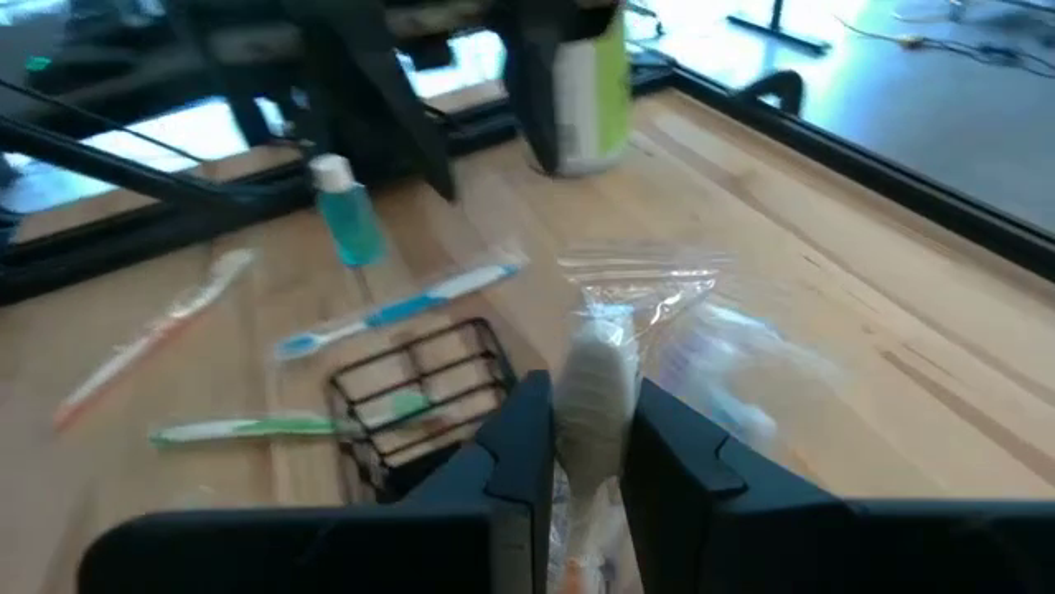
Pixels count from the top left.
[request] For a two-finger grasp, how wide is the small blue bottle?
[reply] around 0.040 metres
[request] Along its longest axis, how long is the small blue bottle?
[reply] around 0.094 metres
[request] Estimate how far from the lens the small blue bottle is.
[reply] around 0.415 metres
